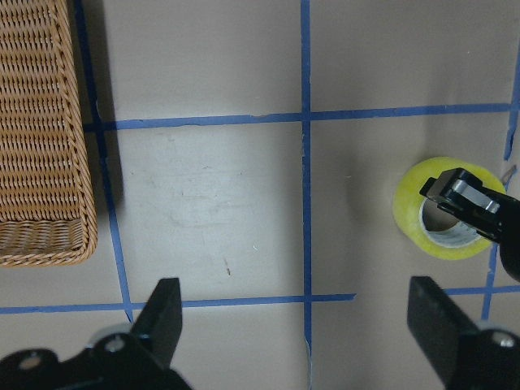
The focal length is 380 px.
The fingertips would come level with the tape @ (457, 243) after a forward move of 263 millimeters.
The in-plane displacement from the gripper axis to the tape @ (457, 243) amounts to 197 millimeters right and 72 millimeters down.
